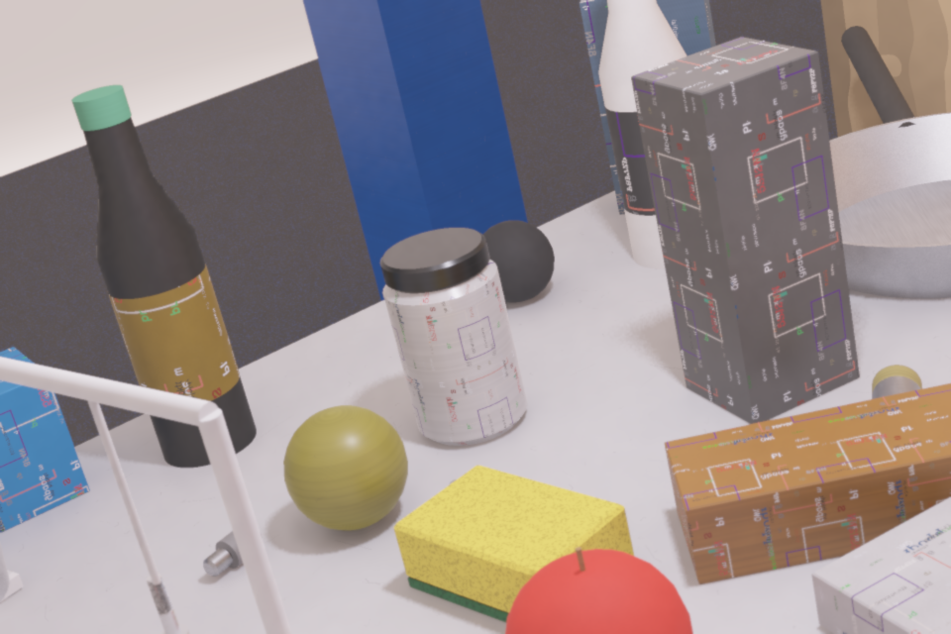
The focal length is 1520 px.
(1) From the camera's point of view, which is nearer: the jar at (454,336) or the sponge at (500,537)?
Solution: the sponge
(2) I'd like to know which is nearer the camera: the ball at (520,259) or pixel (807,103).
Solution: pixel (807,103)
(3) Tell me the distance from the viewpoint to pixel (698,553).
Solution: around 69.7 cm
